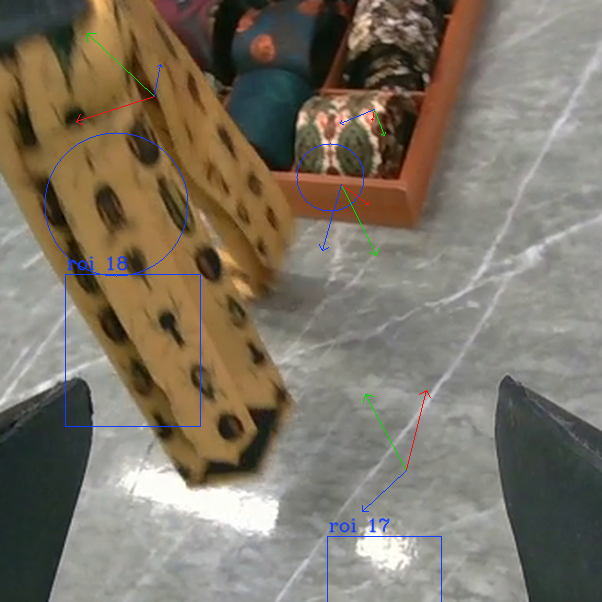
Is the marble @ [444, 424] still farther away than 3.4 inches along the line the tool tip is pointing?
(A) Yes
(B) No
A
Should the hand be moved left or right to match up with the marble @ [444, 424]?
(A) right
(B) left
A
